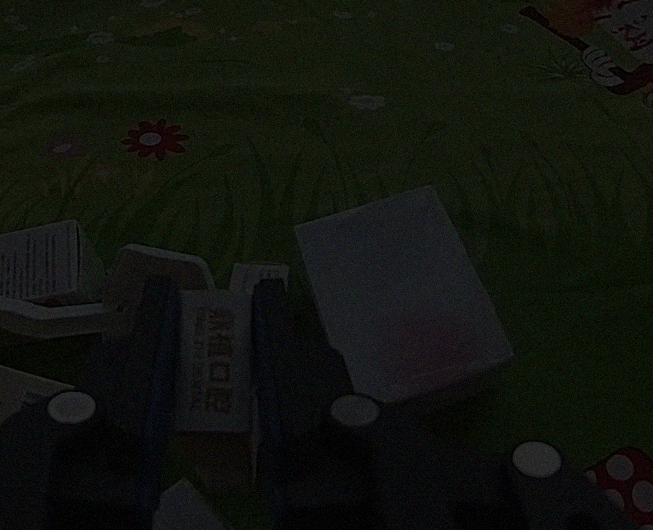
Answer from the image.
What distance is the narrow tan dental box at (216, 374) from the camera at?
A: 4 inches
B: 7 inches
A
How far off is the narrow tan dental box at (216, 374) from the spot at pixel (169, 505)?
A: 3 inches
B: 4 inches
B
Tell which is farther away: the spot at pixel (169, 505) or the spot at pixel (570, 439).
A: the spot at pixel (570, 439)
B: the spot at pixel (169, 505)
A
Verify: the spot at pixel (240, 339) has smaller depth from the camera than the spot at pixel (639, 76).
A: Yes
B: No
A
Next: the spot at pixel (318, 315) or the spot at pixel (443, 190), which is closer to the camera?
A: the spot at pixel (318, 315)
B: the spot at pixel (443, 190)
A
